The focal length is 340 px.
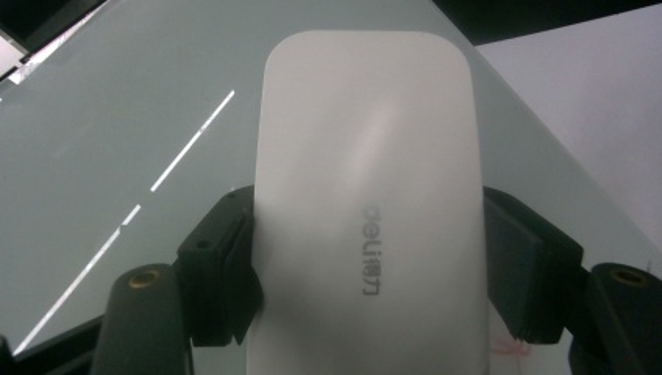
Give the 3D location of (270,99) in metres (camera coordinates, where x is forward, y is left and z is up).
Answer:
(0.094, 0.017, 0.025)

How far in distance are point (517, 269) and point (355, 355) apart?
42 mm

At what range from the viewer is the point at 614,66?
13.15 inches

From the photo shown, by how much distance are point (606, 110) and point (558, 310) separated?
0.330 metres

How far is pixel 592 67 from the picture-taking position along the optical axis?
34.8cm

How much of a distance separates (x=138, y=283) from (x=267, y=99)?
5.6 centimetres

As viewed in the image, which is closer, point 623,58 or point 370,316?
point 370,316

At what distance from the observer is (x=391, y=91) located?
0.093m

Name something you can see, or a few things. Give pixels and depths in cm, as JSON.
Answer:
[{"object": "white eraser block", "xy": [367, 203], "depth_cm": 8.6}]

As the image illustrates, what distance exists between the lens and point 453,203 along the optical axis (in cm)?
8.5

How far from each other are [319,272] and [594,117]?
0.344 meters

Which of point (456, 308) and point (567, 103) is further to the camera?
point (567, 103)

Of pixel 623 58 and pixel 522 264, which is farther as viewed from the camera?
pixel 623 58

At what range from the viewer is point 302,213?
0.283 ft

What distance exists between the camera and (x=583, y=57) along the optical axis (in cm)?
36.6

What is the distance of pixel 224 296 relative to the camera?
0.067 meters

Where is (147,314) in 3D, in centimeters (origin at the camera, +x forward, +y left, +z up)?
(5.5, 3.0, -2.1)

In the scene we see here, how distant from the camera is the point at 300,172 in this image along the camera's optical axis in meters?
0.088
